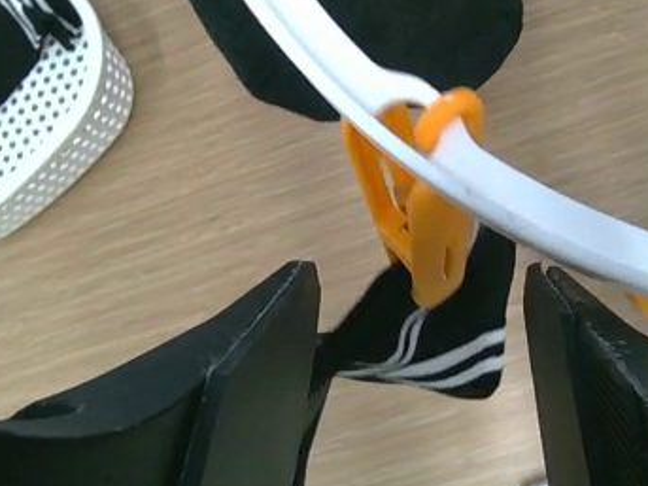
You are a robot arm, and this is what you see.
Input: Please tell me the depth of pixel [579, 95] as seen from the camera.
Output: about 49.5 cm
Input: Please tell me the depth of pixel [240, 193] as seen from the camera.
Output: about 56.4 cm
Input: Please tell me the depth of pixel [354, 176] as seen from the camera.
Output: about 53.8 cm
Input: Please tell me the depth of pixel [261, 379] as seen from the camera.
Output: about 10.8 cm
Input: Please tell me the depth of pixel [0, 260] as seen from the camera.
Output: about 62.0 cm
